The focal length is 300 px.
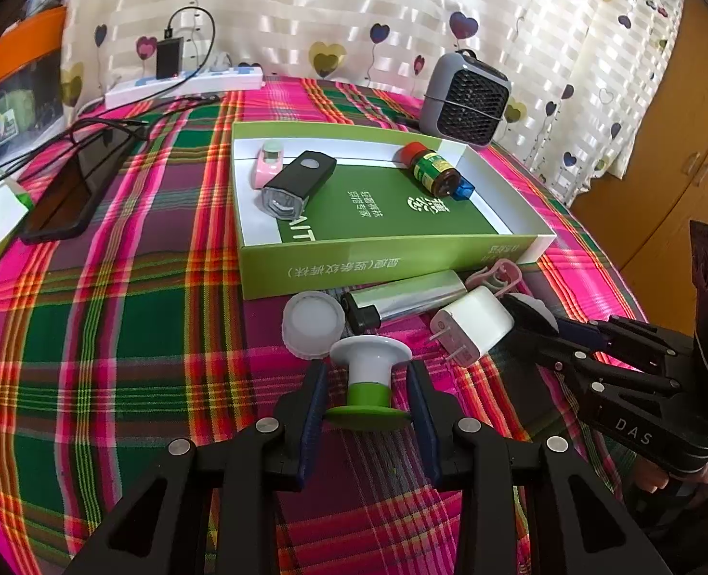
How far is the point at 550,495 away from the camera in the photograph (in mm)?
45

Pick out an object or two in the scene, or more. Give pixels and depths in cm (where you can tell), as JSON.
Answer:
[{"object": "grey heater", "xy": [464, 100], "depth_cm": 30.2}, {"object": "brown bottle", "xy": [430, 170], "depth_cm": 23.1}, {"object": "wooden cabinet", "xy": [674, 148]}, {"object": "power strip", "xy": [188, 88], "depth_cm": 30.6}, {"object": "silver lighter", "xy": [404, 297], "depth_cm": 15.5}, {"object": "black bike light", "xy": [298, 184], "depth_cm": 17.0}]

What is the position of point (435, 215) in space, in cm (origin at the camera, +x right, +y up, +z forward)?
(6.5, 5.8, 22.7)

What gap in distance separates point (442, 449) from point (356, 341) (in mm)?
52

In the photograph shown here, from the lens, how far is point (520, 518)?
0.096 m

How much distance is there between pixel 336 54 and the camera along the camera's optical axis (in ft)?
1.380

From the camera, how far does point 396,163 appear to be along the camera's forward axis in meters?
0.267

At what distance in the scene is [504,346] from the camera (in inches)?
6.36

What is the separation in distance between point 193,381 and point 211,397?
0.011 m

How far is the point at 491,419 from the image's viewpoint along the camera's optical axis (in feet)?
0.426

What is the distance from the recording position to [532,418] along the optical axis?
135 mm

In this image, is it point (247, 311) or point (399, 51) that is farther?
point (399, 51)

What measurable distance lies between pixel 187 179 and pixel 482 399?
0.244 metres

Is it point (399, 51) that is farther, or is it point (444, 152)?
point (399, 51)

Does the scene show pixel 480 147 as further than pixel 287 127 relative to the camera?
Yes

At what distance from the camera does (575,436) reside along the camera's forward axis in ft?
0.428

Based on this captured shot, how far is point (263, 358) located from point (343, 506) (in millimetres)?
72

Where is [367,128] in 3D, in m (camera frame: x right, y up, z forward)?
(0.011, 0.138, 0.232)
